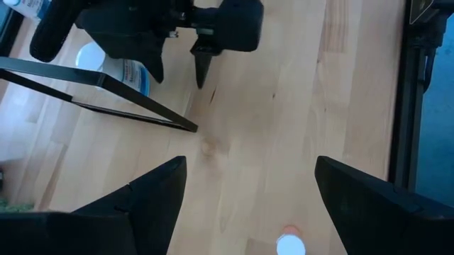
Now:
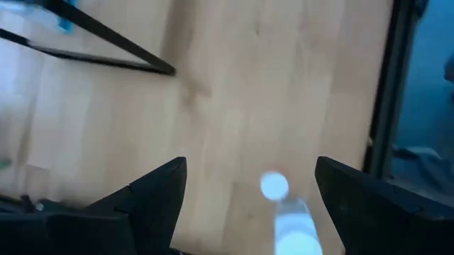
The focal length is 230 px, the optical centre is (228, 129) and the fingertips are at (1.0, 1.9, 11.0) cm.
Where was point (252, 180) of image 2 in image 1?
[268, 240]
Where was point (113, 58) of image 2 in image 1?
[142, 115]
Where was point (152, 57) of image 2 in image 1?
[178, 118]
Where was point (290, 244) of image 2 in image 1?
out of view
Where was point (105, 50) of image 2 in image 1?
[136, 109]
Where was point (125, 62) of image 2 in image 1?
[152, 119]
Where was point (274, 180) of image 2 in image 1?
[290, 242]
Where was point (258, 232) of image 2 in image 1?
out of view
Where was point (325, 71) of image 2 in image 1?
[338, 134]
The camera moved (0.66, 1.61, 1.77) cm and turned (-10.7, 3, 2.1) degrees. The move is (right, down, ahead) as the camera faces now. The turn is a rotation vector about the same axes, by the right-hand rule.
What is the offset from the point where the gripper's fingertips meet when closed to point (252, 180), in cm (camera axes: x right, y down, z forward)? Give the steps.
Match in image 1: (268, 240)
Lens distortion: small
Corrected for the turn = (268, 240) rotated by (10.7, -3, -2.1) degrees = (256, 189)
Shift in y = 189 - 180 = 9 px, too small to triangulate
Depth ≈ 28.6 cm
Right of the camera = (x - centre x) × depth / focal length = (252 - 228) × 28.6 / 230 = 3.0 cm
Down from the camera = (y - centre y) × depth / focal length = (180 - 129) × 28.6 / 230 = 6.3 cm
Offset = (right, down, depth) - fingertips = (3.0, 6.3, 28.6) - (1.0, 1.9, 11.0) = (2.0, 4.4, 17.6) cm
If I closed now, would that point be between the fingertips? no
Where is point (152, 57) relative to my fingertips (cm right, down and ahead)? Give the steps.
Match in image 1: (178, 118)
Lens distortion: small
Corrected for the turn = (178, 118) rotated by (10.7, -3, -2.1) degrees = (163, 76)
Shift in y = 76 - 57 = 19 px
Pixels from centre = 76 - 129 = -53 px
Depth = (focal length × move down - pixels from centre × move ahead) / shift = (230 × 1.61 - (-53) × 1.77) / 19 = (370.3 - (-93.81)) / 19 = 464.11 / 19 = 24.4 cm
Right of the camera = (x - centre x) × depth / focal length = (152 - 228) × 24.4 / 230 = -8.1 cm
Down from the camera = (y - centre y) × depth / focal length = (57 - 129) × 24.4 / 230 = -7.6 cm
Offset = (right, down, depth) - fingertips = (-8.1, -7.6, 24.4) - (1.0, 1.9, 11.0) = (-9.1, -9.5, 13.4) cm
If I closed now, would that point be between the fingertips? no
